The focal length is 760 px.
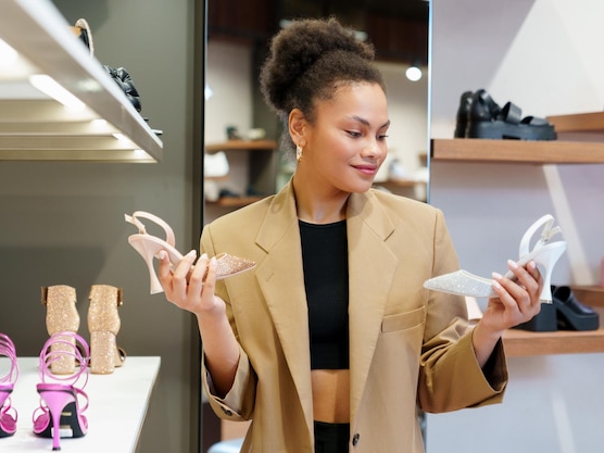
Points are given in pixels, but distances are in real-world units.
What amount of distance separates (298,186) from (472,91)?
4.44ft

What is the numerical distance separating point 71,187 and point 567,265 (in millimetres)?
1901

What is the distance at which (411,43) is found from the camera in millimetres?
2670

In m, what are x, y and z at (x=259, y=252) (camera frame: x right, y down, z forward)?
(-0.09, 0.05, 1.60)

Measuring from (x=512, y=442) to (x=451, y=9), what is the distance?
1.68 meters

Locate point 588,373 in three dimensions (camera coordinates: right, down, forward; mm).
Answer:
(1150, 589, 3066)

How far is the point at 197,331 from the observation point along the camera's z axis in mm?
2486

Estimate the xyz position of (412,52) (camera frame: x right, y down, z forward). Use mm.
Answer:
(387, -610, 2680)

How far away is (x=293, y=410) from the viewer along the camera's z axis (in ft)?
5.02

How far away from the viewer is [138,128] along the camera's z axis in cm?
154

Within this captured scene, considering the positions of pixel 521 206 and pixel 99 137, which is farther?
pixel 521 206

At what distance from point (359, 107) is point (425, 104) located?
121 cm

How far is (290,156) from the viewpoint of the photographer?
1769 millimetres

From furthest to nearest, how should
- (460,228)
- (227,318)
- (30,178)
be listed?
(460,228), (30,178), (227,318)

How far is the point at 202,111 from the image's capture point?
8.12 feet

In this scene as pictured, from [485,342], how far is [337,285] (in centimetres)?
32

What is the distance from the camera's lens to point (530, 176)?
117 inches

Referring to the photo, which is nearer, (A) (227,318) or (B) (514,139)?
(A) (227,318)

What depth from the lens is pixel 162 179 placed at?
2.50 m

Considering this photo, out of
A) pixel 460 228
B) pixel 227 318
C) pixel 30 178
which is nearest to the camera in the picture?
pixel 227 318

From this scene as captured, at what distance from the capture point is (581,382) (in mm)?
3058

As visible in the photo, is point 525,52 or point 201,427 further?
point 525,52

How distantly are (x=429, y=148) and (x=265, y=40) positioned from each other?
68cm
